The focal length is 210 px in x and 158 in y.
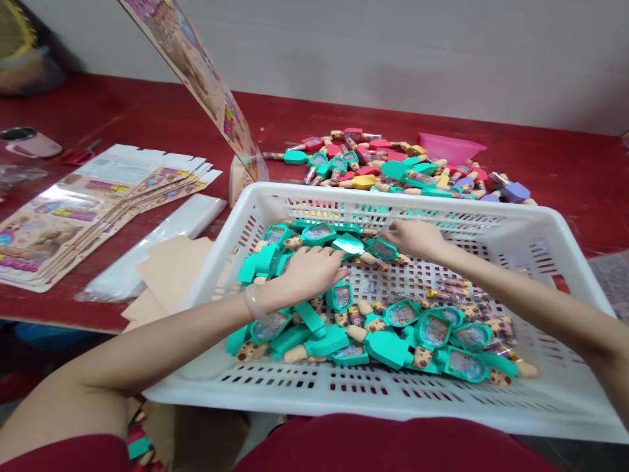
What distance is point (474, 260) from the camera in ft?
0.866

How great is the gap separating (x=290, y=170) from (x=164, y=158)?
1.238 feet

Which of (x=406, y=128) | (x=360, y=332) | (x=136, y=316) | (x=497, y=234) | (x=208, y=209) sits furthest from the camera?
(x=406, y=128)

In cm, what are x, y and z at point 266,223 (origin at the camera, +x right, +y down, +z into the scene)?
(-10.5, -3.9, 49.7)

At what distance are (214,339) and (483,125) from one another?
1144 millimetres

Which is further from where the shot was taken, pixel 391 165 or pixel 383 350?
pixel 391 165

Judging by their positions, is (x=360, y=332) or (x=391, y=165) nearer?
(x=360, y=332)

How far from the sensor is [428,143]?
0.615 m

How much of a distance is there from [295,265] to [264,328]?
0.615ft

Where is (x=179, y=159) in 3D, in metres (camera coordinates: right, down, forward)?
(-0.407, -0.312, 0.710)

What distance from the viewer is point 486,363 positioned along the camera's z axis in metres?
0.309

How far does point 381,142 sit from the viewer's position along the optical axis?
0.703 metres

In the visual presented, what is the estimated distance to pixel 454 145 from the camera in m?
0.583

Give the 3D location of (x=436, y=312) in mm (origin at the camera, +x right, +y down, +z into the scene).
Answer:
(231, 192, 360)

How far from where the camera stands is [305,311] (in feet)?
1.250

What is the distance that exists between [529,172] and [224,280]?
1.020 metres

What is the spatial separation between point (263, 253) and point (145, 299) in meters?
0.293

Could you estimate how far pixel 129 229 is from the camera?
2.039 ft

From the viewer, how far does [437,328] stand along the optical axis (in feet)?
1.149

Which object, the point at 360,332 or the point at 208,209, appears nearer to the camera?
the point at 360,332

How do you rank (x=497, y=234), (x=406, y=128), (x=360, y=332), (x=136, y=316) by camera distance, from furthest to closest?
(x=406, y=128), (x=136, y=316), (x=497, y=234), (x=360, y=332)

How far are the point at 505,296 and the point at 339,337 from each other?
0.944 ft

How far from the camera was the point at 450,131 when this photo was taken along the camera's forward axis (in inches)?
29.40
